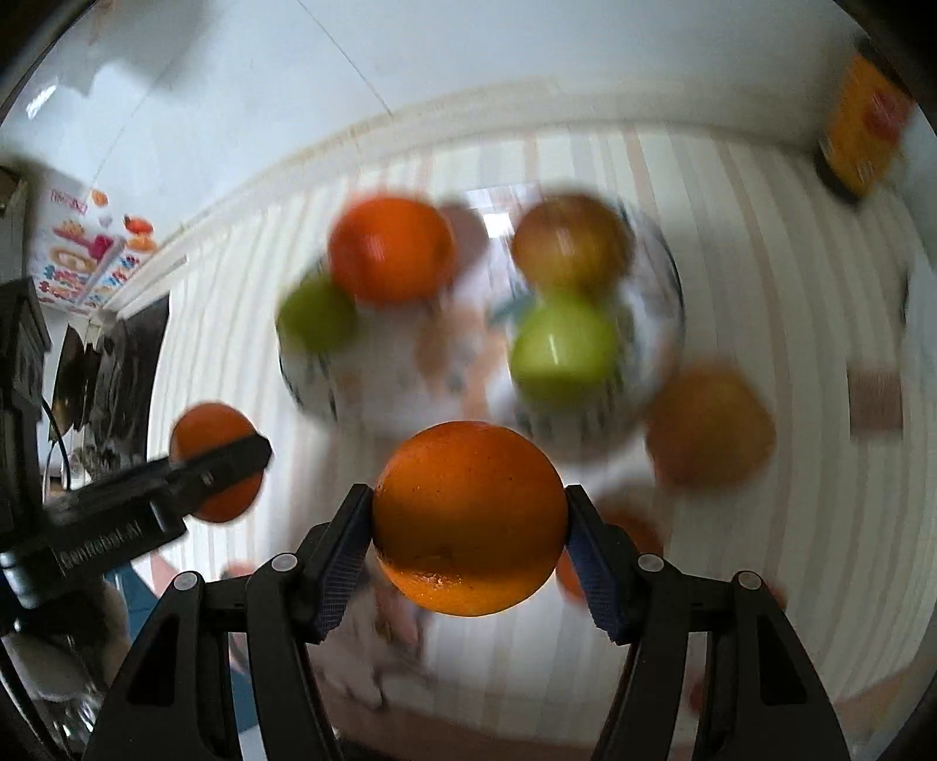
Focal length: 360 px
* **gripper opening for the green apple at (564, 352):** 1.8 inches.
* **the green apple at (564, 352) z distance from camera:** 5.9 inches.
